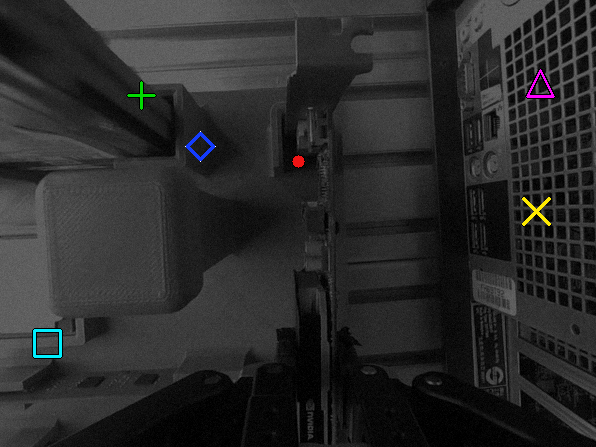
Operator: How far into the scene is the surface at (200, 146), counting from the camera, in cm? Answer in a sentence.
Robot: The depth is 20 cm.
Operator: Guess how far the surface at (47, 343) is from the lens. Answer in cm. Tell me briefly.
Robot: Approximately 20 cm.
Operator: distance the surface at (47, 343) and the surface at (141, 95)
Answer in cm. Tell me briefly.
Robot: 15 cm or so.
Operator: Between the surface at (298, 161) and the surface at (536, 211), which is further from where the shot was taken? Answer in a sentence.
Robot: The surface at (298, 161) is deeper.
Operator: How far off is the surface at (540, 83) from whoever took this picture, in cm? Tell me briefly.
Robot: Somewhere near 14 cm.
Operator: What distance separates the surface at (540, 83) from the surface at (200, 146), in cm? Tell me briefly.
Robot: Looks like 16 cm.
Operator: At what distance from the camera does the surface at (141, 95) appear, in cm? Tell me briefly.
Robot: Roughly 14 cm.
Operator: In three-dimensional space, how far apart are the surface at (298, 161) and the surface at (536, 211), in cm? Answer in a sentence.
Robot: They're about 11 cm apart.
